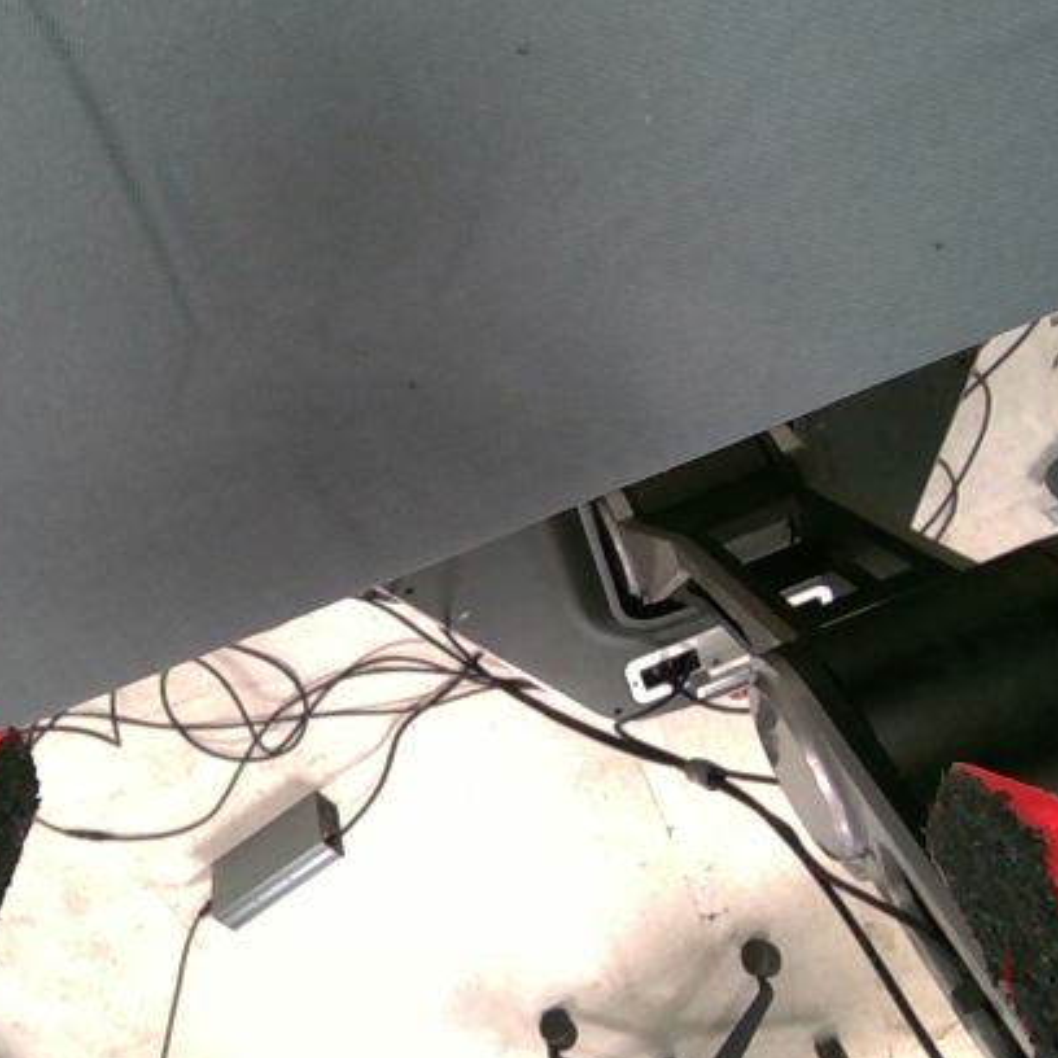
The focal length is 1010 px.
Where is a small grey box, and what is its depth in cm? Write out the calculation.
Pixel: (299, 844)
Edge pixels: (212, 904), (339, 814)
Span in the image = sqrt((339 - 212)^2 + (904 - 814)^2) = 156 px
Actual span: about 23.6 cm
Distance = focal length * actual span / span in the image = 1010 * 23.6 / 156 = 152.8 cm
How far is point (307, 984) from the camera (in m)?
1.675
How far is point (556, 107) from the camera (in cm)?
17.6
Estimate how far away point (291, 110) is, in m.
0.169
